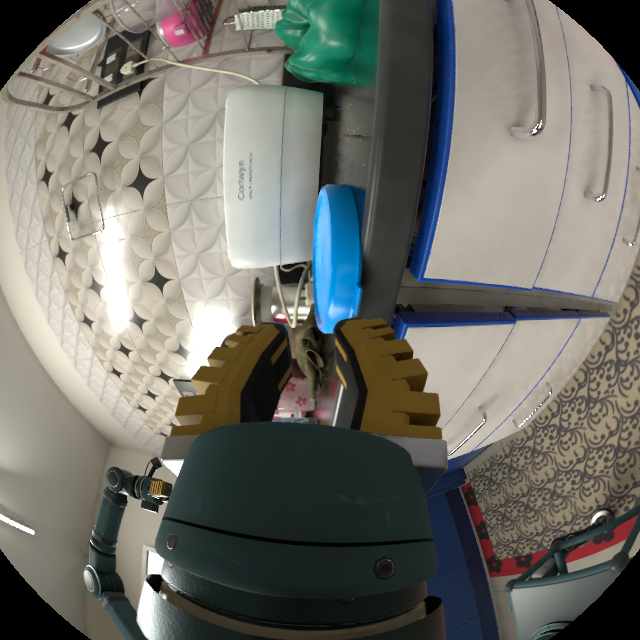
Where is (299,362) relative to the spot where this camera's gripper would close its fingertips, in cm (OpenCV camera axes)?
(-3.0, 5.2, 27.6)

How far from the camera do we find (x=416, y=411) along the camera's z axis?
0.062 metres

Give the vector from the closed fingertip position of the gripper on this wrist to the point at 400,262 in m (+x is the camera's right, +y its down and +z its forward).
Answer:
(0.060, -0.059, 0.038)

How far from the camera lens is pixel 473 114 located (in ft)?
0.288

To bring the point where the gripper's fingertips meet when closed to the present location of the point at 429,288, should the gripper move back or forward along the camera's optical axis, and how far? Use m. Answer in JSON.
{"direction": "forward", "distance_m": 0.083}

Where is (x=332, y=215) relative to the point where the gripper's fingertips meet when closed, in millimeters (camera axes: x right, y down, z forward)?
(13, -90, 33)

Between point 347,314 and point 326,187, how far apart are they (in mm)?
104

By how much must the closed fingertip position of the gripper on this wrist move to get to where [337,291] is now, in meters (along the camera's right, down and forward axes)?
(0.016, -0.038, 0.042)

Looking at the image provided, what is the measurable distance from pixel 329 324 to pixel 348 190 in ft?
0.346

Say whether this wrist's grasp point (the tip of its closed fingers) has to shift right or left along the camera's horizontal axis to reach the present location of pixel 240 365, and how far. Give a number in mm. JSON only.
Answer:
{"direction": "left", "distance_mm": 27}

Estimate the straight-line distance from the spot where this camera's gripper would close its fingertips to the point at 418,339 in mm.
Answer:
120

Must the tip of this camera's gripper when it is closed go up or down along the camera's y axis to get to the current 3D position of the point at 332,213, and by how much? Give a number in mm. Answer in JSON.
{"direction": "up", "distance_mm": 91}

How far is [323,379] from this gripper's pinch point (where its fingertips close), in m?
0.243

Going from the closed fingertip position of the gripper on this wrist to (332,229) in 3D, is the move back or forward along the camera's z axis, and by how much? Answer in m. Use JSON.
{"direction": "forward", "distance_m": 0.032}

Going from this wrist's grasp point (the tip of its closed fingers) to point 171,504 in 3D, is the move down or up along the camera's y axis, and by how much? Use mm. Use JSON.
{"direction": "down", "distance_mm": 19}

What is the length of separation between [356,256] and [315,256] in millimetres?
129

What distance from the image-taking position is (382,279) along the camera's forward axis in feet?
0.532

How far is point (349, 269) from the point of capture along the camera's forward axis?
152 mm

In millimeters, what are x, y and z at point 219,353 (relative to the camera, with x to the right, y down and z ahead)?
(-43, 14, 94)

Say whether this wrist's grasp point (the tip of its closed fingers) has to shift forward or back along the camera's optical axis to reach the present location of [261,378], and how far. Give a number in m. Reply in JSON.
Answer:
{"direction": "back", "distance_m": 0.027}
